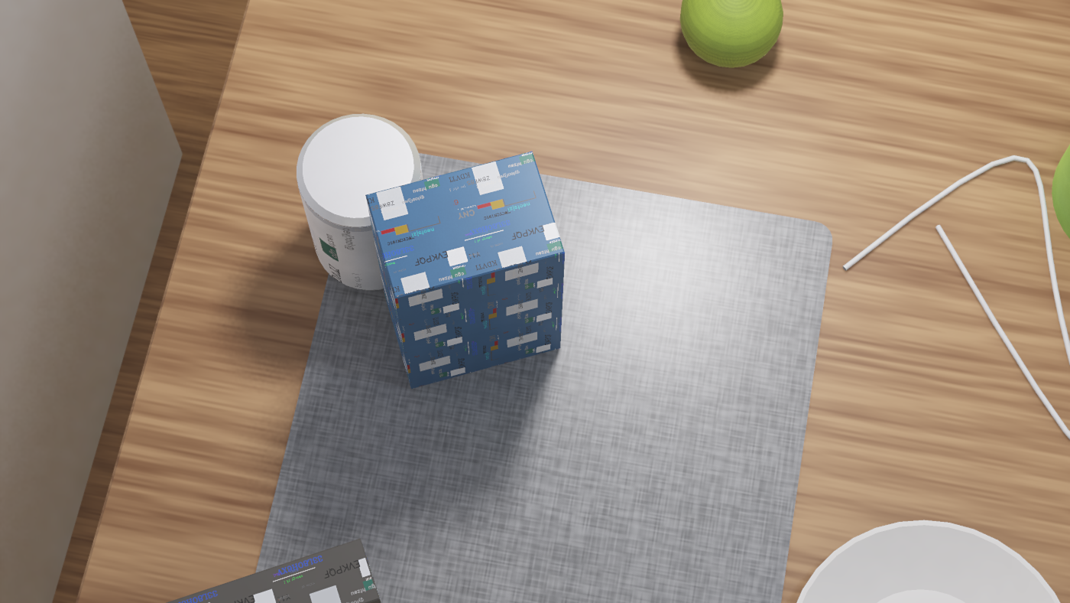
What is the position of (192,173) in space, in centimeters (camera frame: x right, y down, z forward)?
(-37.0, -13.8, 203.9)

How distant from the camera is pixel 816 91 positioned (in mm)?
1262

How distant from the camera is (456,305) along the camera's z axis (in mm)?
1074

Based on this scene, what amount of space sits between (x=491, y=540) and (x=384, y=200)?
229 mm

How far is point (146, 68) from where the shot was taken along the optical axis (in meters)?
1.86

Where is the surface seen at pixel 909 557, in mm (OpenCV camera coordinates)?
(225, 154, 1135)

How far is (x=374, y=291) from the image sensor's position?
47.55 inches

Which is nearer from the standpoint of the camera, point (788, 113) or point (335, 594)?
point (335, 594)

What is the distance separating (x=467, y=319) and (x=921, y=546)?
0.31m

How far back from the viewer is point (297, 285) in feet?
3.97

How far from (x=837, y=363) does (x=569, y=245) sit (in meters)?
0.19

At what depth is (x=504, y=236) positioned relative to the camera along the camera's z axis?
105.0cm

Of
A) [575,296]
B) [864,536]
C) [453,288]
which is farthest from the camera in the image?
[575,296]

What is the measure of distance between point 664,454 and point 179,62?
1.09 meters

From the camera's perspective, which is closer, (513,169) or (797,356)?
(513,169)

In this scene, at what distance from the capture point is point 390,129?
1127 mm

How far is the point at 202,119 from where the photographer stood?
2062 mm
